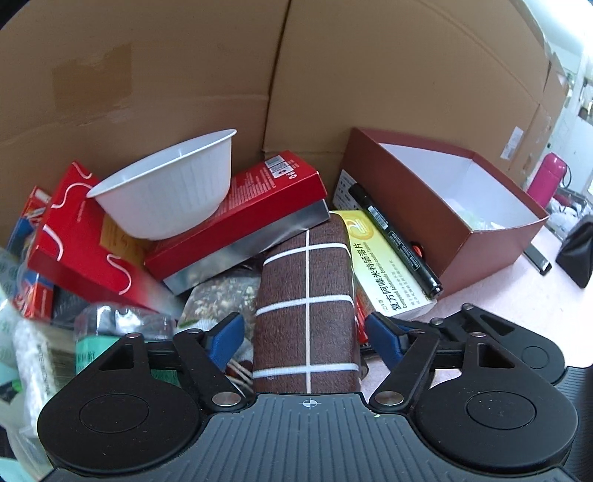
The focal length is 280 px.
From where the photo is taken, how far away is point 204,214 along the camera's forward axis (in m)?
0.174

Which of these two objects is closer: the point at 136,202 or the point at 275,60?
the point at 136,202

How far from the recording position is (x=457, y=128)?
1.232ft

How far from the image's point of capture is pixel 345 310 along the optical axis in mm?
155

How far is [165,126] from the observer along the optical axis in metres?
0.203

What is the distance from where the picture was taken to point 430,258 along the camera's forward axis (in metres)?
0.226

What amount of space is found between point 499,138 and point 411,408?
62.9 centimetres

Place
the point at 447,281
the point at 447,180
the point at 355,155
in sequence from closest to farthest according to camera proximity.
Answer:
the point at 447,281, the point at 355,155, the point at 447,180

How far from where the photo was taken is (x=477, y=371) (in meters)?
0.064

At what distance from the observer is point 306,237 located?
19.3 centimetres

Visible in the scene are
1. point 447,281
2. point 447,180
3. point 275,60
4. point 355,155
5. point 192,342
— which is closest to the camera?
point 192,342

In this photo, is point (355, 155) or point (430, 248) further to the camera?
point (355, 155)

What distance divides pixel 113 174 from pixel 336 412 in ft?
0.849

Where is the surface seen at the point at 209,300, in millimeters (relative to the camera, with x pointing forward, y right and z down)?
(176, -65, 33)

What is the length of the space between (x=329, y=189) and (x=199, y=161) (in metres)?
0.222

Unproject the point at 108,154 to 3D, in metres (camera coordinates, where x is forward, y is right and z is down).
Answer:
(0.187, -0.174, -0.086)

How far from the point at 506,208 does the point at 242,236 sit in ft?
1.432

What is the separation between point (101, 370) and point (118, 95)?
0.693 ft

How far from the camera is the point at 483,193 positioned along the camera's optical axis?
42.1 centimetres

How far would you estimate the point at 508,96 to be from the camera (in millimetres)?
374

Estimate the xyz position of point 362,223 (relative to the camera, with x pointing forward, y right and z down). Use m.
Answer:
(0.265, 0.054, -0.028)

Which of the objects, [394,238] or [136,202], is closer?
[136,202]

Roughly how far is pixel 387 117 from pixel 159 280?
1.011ft
